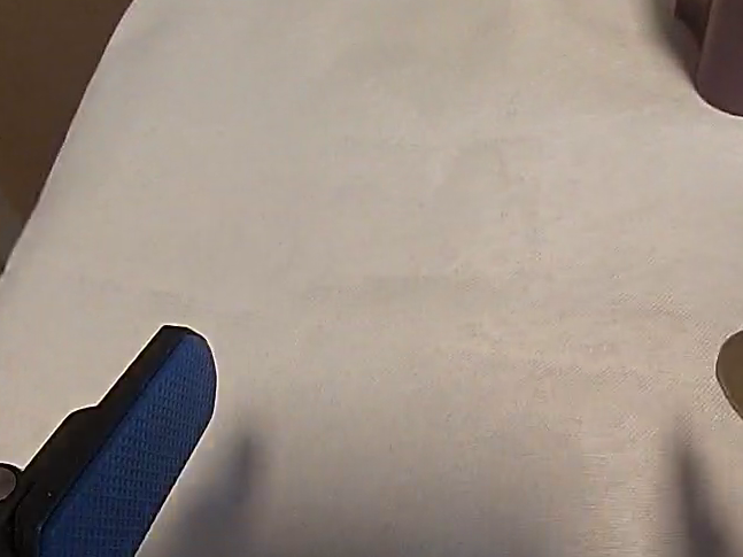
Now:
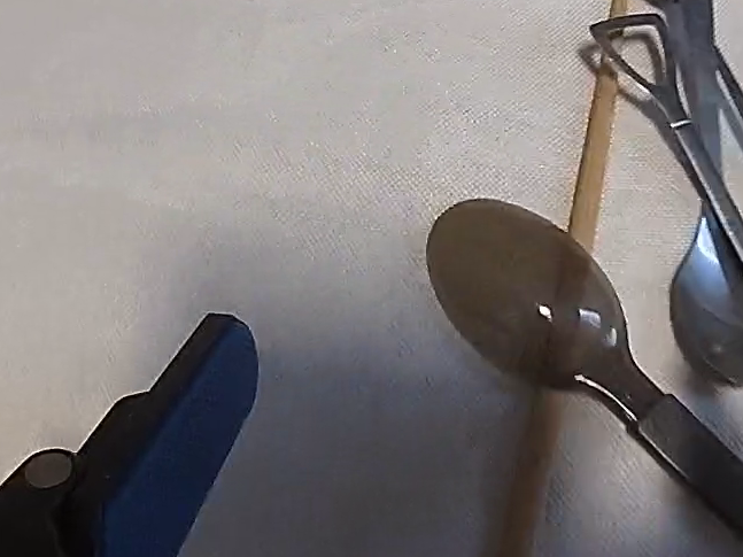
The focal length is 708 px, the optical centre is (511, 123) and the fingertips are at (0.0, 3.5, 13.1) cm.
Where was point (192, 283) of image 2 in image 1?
[516, 411]
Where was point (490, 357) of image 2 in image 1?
out of view
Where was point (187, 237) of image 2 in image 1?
[503, 374]
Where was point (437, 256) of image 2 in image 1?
[725, 376]
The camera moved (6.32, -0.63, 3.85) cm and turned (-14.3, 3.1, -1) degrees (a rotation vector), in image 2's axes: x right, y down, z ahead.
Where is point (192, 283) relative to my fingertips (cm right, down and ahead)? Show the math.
Match in image 1: (516, 411)
Lens distortion: too large to triangulate
Depth by eye ~ 14.5 cm
Right of the camera ~ -7.2 cm
Down from the camera ~ 3.6 cm
Offset = (right, down, depth) - fingertips = (-7.2, 3.6, 14.5) - (0.0, 3.5, 13.1) = (-7.2, 0.1, 1.4) cm
Would closing now pinch that exact spot? no
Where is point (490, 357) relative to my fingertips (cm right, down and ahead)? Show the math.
Match in image 1: out of view, so can't triangulate
Depth by eye ~ 14.4 cm
Right of the camera ~ -0.4 cm
Down from the camera ~ 5.0 cm
Offset = (right, down, depth) - fingertips = (-0.4, 5.0, 14.4) - (0.0, 3.5, 13.1) = (-0.4, 1.5, 1.3) cm
Would closing now pinch that exact spot? maybe
